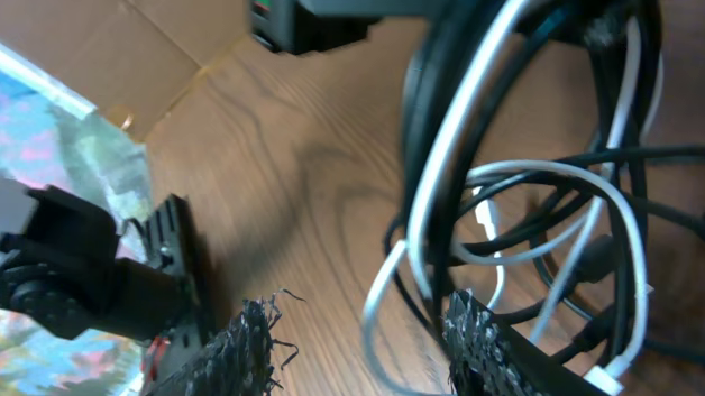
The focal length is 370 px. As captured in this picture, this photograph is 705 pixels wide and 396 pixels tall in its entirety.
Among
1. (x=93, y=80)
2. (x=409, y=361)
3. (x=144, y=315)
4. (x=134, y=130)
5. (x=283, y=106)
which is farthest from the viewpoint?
(x=134, y=130)

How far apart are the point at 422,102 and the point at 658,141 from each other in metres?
0.207

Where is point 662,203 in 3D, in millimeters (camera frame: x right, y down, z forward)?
(164, 3, 193)

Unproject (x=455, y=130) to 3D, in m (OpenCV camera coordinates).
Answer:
(0.023, -0.015, 0.083)

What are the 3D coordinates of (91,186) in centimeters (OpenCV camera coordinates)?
(-57.5, -2.5, 78.8)

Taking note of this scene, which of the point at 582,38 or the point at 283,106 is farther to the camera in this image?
the point at 283,106

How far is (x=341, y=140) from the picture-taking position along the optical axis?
381 mm

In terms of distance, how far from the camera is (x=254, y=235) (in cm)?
38.0

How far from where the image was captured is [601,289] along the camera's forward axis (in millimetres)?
189

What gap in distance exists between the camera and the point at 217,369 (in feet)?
0.203

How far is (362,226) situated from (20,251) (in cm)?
23.3

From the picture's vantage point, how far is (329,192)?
0.350 meters

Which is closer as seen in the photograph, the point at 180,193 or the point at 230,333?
the point at 230,333

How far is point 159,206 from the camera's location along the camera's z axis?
503 millimetres

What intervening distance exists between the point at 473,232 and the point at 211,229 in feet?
1.028

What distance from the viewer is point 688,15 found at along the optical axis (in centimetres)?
24.1

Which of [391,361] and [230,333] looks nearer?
[230,333]

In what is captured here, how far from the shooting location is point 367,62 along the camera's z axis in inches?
17.12

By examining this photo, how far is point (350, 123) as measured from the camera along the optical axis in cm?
38.8

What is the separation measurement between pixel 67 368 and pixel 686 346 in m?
1.307

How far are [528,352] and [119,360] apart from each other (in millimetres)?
1304

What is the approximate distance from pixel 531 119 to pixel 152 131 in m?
0.772

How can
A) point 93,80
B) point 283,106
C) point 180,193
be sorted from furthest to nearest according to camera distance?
point 93,80 → point 180,193 → point 283,106
